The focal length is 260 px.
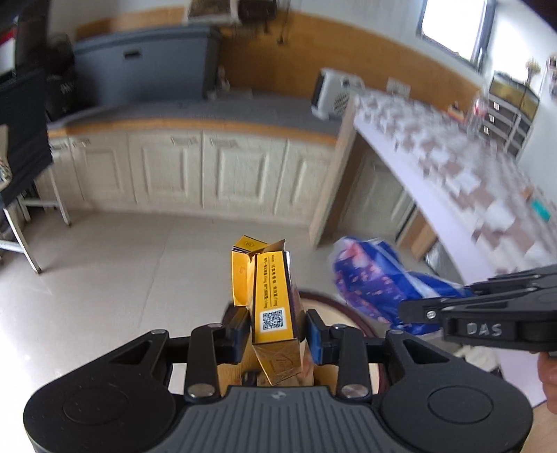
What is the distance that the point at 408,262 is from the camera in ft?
4.149

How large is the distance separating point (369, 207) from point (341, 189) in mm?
252

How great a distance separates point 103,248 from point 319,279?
981mm

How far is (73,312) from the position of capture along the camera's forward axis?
754 mm

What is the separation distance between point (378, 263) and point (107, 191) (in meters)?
1.327

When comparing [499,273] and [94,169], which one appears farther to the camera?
[94,169]

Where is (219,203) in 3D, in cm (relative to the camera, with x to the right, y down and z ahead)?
(-27.7, -24.0, 118.9)

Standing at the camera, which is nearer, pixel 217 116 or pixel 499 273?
pixel 499 273

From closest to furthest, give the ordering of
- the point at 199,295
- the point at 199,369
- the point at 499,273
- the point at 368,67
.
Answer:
1. the point at 199,369
2. the point at 499,273
3. the point at 199,295
4. the point at 368,67

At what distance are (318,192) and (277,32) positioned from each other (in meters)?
0.944

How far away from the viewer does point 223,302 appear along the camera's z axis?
931mm

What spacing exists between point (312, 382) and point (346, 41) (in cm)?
159.7

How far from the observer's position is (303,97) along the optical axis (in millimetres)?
1313

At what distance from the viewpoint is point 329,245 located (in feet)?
4.095

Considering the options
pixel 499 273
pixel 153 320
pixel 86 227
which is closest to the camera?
pixel 499 273

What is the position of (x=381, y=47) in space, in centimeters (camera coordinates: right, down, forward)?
(60.7, -121.2, 106.5)

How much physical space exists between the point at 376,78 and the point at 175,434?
5.641 ft

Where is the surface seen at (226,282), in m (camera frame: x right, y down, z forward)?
(-0.199, 0.110, 0.998)

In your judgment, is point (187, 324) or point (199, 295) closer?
point (187, 324)

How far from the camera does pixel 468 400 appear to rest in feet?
0.150

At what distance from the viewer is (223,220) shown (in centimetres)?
124.7

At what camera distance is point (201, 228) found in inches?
46.60

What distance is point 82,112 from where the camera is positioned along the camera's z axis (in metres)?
0.845
